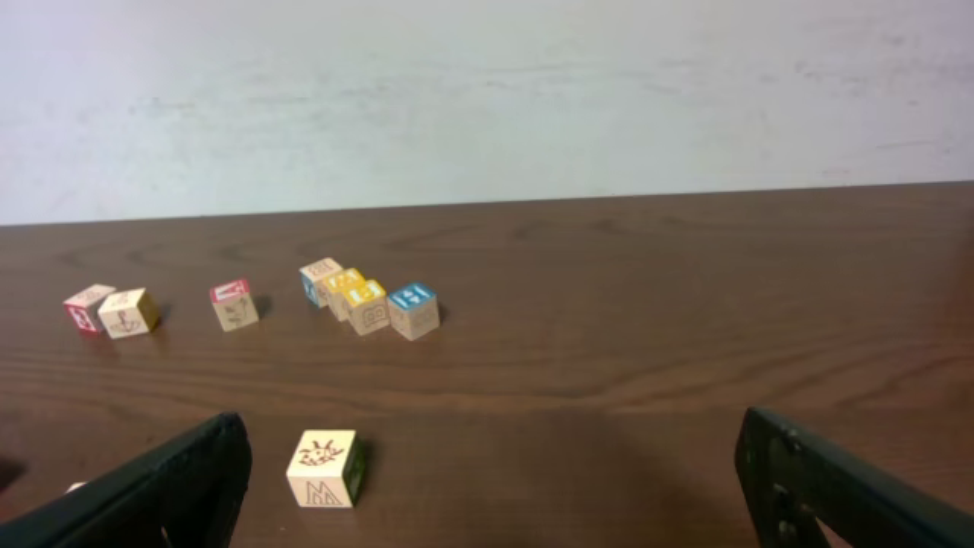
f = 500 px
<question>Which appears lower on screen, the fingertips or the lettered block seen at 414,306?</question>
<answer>the fingertips</answer>
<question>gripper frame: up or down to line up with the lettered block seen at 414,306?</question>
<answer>down</answer>
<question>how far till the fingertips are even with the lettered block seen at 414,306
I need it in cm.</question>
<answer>26</answer>
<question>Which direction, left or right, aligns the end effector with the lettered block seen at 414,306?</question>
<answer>left</answer>
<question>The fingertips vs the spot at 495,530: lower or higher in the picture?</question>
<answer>higher</answer>
